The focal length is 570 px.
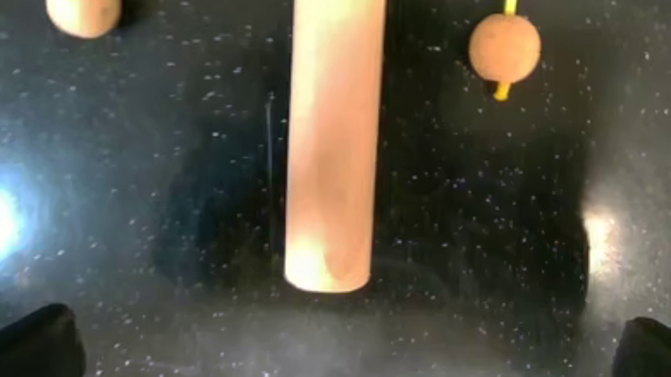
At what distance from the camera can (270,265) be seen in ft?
0.374

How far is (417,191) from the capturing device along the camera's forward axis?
0.108 m

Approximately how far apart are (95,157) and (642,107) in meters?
0.104

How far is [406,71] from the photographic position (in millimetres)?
102

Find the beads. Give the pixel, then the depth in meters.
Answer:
(503, 47), 0.086 meters

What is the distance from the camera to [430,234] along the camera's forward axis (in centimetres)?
11.0

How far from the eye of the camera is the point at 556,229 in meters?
0.108

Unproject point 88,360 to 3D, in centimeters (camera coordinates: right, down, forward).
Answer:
(-5.1, 3.6, 12.1)

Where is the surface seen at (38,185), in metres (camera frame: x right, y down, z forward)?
(-0.059, -0.001, 0.113)

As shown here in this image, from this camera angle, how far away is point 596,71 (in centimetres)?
9.9

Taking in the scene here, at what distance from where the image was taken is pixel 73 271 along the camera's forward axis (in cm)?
11.7

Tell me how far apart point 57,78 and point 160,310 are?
0.051 m

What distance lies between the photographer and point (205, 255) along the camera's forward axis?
11.4cm

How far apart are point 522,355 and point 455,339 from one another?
0.014 m

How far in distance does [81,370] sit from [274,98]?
0.059 metres
